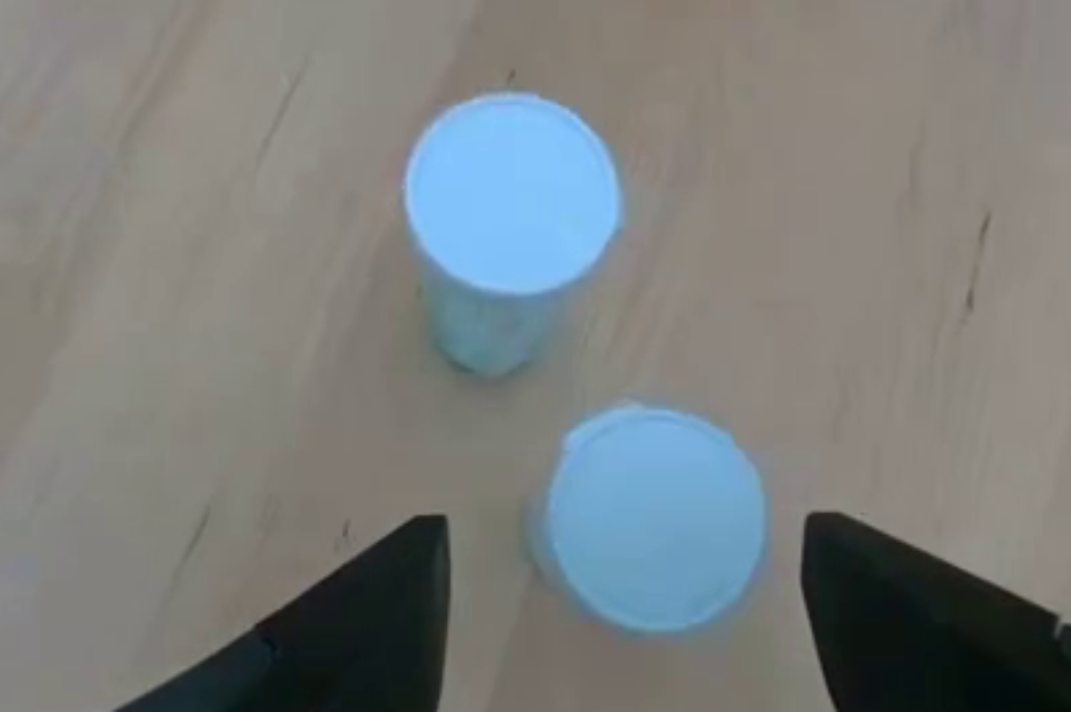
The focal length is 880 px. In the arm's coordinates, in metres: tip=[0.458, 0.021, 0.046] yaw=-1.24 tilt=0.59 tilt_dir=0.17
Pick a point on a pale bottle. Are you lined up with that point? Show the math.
Pale bottle: pixel (651, 519)
Spot straight below the gripper: (643, 562)
Offset right in the image: about -0.001 m
Offset up in the image: about 0.004 m
Image right, in the arm's axes = (cos(yaw), sin(yaw)) = (cos(-1.24), sin(-1.24)) = (0.325, -0.946)
Image up, in the arm's axes = (-sin(yaw), cos(yaw)) = (0.946, 0.325)
Move = offset right * image right + offset up * image up = -0.001 * (0.325, -0.946) + 0.004 * (0.946, 0.325) = (0.003, 0.002) m
Goal = tip + move = (0.458, 0.021) + (0.003, 0.002) = (0.461, 0.023) m
Distance to move = sqrt(0.003^2 + 0.002^2) = 0.004 m
Lined up (within 0.02 m)? 0.004 < 0.02, so yes
